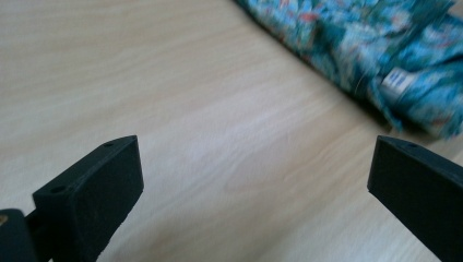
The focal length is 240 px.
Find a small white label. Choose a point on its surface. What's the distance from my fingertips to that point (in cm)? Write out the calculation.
Where the fingertips would meet: pixel (251, 147), depth ≈ 11.4 cm
Small white label: pixel (399, 79), depth ≈ 16.4 cm
Ahead = object depth − fingertip depth = 16.4 − 11.4 = 5.0 cm
Right of the fingertips ≈ 10.7 cm
Down from the fingertips ≈ -4.4 cm
Total distance = √(ahead² + right² + down²) = √(5.0² + 10.7² + (-4.4)²) = 12.6 cm
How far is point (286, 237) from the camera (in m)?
0.120
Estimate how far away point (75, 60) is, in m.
0.166
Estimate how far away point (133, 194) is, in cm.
8.2
